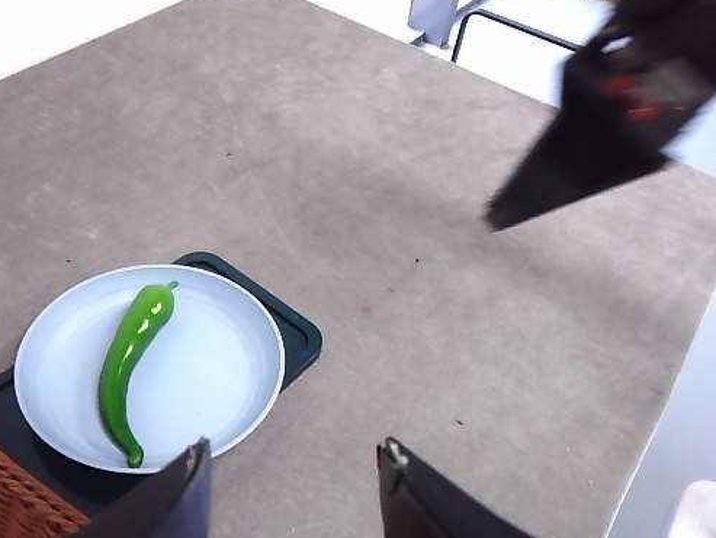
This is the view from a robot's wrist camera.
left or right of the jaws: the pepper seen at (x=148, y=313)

Left, no doubt.

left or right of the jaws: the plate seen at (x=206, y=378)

Left, no doubt.

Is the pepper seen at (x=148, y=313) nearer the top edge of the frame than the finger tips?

Yes.

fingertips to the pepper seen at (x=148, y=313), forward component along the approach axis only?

The pepper seen at (x=148, y=313) is 15.8 in ahead.

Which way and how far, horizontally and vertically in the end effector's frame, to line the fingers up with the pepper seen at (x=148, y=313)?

Go 4.8 in left and 4.3 in down.

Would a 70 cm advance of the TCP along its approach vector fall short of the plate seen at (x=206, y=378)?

no

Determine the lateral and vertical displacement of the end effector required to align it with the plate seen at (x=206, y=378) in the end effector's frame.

Move the gripper 2.9 in left and 6.0 in down.

